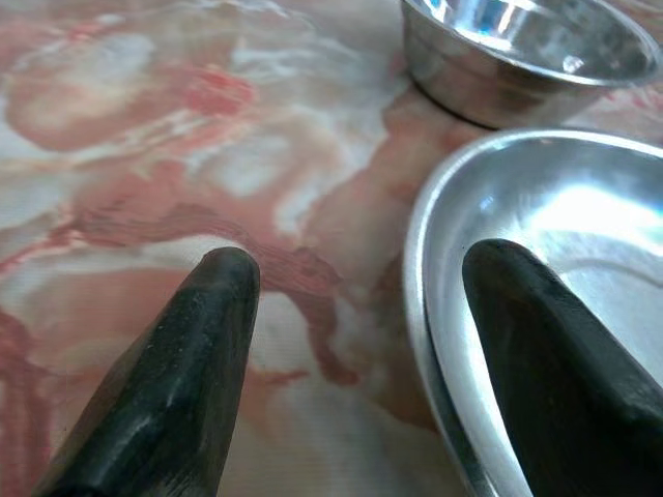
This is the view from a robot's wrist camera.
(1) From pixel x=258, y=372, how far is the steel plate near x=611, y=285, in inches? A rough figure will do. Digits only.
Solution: 5
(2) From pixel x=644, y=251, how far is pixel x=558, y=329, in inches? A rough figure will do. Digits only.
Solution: 6
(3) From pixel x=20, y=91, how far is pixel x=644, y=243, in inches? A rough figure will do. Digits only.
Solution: 11
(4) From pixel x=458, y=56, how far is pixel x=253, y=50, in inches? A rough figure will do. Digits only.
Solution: 4
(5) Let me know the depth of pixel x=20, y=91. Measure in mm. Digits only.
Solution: 176
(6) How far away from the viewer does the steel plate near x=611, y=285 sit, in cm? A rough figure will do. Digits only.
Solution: 16
